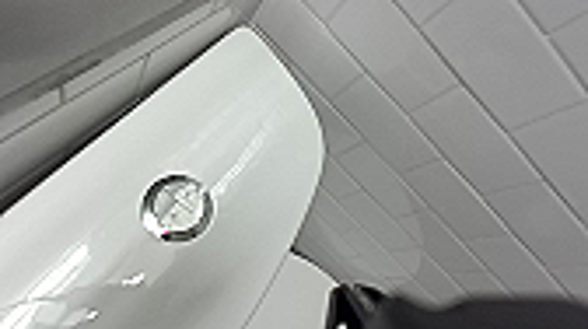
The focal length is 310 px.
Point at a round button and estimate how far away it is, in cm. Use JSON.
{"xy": [176, 208], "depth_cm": 26.7}
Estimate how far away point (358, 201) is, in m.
0.562
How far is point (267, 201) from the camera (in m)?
0.312
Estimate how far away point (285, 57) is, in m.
0.439
